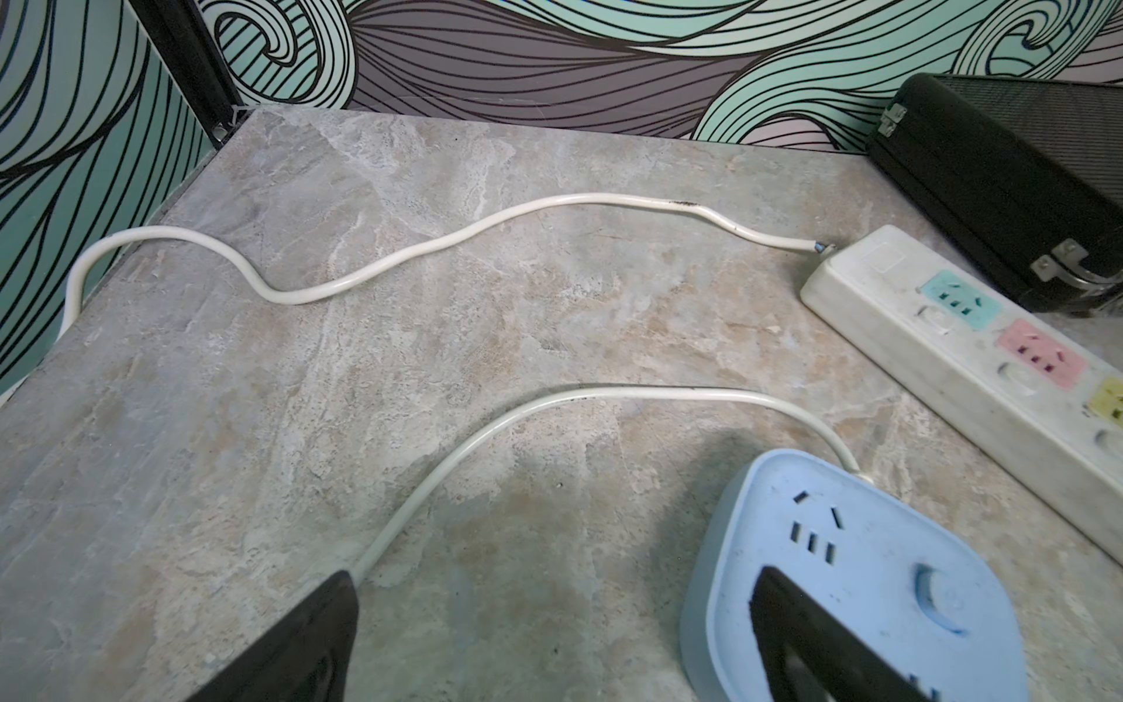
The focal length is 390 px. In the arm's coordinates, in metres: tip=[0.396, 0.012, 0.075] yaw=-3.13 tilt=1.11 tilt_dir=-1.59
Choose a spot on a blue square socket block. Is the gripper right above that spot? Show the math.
Blue square socket block: at (949, 291)
Where the gripper would land: (544, 615)
Error right in the picture ~ 0.234 m
Error up in the picture ~ 0.148 m
Picture right, in the arm's axes = (cos(yaw), sin(yaw)) = (cos(-3.13), sin(-3.13)) = (-1.000, -0.012)
Picture up, in the arm's axes = (-sin(yaw), cos(yaw)) = (0.012, -1.000)
Move = error right * picture right + error up * picture up = 0.234 * (-1.000, -0.012) + 0.148 * (0.012, -1.000) = (-0.232, -0.151) m
Target = tip + move = (0.396, 0.012) + (-0.232, -0.151) = (0.164, -0.139) m
Length of the move = sqrt((-0.232)**2 + (-0.151)**2) = 0.277 m
Lined up (within 0.02 m)? 0.277 >= 0.02, so no
